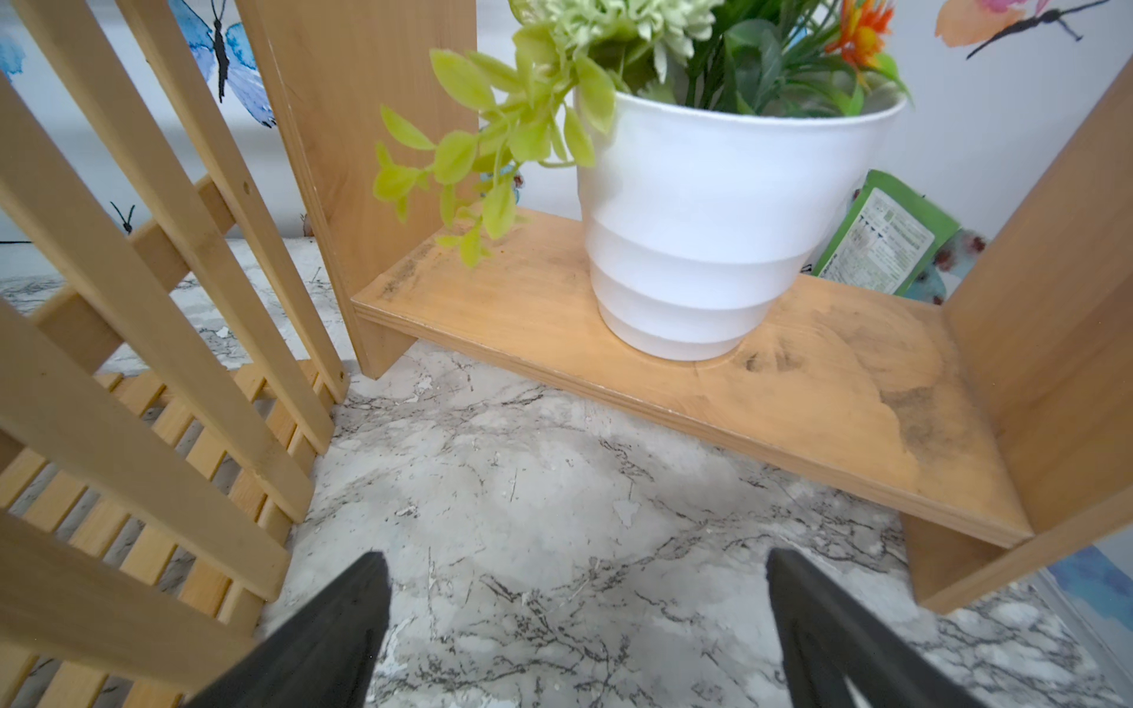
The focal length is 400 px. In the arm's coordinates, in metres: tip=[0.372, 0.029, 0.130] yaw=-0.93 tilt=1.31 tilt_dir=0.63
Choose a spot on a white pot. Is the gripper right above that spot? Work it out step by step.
White pot: at (714, 195)
Spot straight below the gripper: (558, 696)
Error right in the picture ≈ 0.046 m
Error up in the picture ≈ 0.097 m
Picture right, in the arm's axes = (cos(yaw), sin(yaw)) = (cos(-0.93), sin(-0.93)) = (0.598, -0.802)
Picture up, in the arm's axes = (-sin(yaw), cos(yaw)) = (0.802, 0.598)
Move = error right × picture right + error up × picture up = 0.046 × (0.598, -0.802) + 0.097 × (0.802, 0.598) = (0.105, 0.021) m
Goal = tip + move = (0.372, 0.029) + (0.105, 0.021) = (0.477, 0.050) m
Distance to move = √(0.105² + 0.021²) = 0.107 m
Lined up (within 0.02 m)? 0.107 ≥ 0.02, so no
